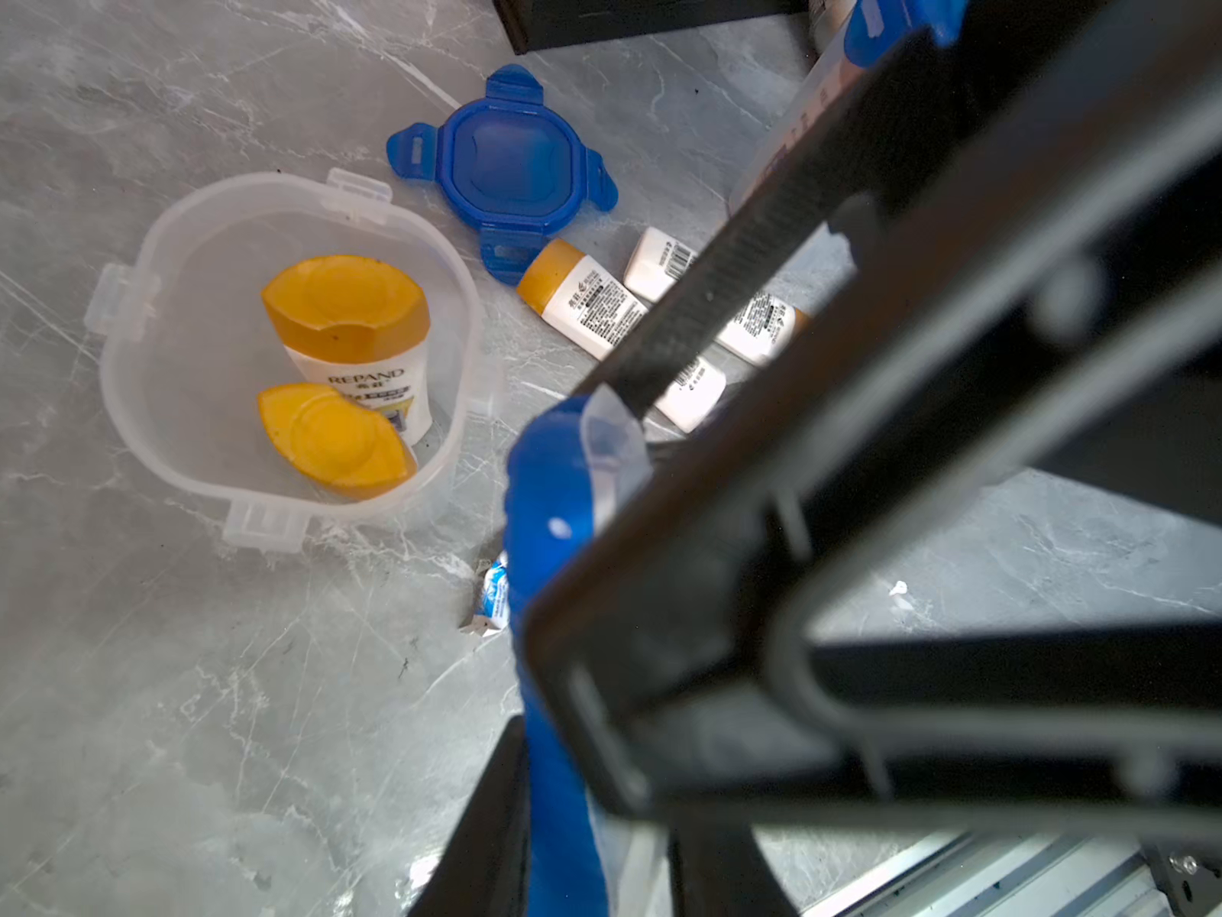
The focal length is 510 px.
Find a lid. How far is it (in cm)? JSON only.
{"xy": [509, 160], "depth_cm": 28.9}
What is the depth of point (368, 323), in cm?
14.1
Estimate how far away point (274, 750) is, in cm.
21.5
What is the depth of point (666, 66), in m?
0.346
